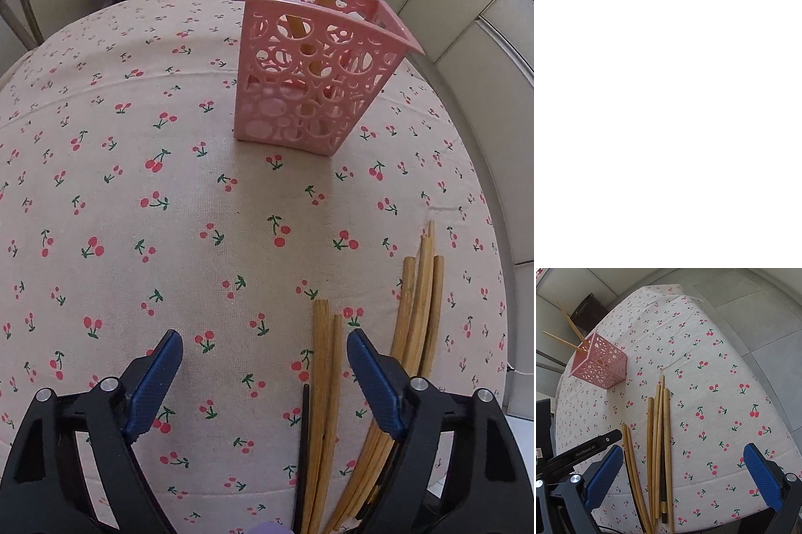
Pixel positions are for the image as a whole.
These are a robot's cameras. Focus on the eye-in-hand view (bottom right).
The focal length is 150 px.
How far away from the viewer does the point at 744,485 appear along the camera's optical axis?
0.154 metres

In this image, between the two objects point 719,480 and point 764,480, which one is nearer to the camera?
point 764,480

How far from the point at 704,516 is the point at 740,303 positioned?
74.4 cm

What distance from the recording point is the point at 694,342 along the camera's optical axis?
25.1cm

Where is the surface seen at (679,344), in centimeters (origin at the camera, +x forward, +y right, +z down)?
(26.6, 1.8, -10.4)

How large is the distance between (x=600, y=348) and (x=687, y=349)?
0.163 metres

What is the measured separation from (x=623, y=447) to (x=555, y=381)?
2.401ft

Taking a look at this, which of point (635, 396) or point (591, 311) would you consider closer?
point (635, 396)

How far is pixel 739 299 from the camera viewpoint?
530 mm

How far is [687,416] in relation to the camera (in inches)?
8.65

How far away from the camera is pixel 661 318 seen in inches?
12.52

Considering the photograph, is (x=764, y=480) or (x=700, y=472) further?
(x=700, y=472)

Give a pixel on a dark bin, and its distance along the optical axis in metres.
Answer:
[587,310], 0.753 metres

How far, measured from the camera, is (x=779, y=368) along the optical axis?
39.0cm

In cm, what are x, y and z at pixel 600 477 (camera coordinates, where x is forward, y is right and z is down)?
(7.6, -4.2, 4.5)

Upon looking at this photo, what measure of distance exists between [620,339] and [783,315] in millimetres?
612

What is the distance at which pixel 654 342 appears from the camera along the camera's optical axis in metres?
0.301

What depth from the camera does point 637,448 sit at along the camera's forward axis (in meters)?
0.248
